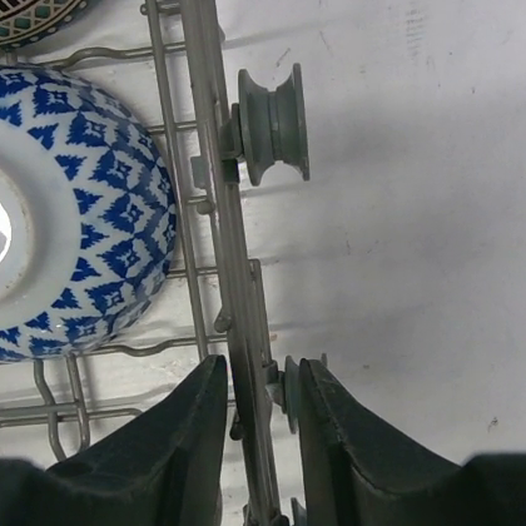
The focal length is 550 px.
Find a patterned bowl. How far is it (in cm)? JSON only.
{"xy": [11, 203], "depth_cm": 15.8}
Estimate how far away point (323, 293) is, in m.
0.231
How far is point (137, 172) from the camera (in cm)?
18.8
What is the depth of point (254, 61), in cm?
21.2
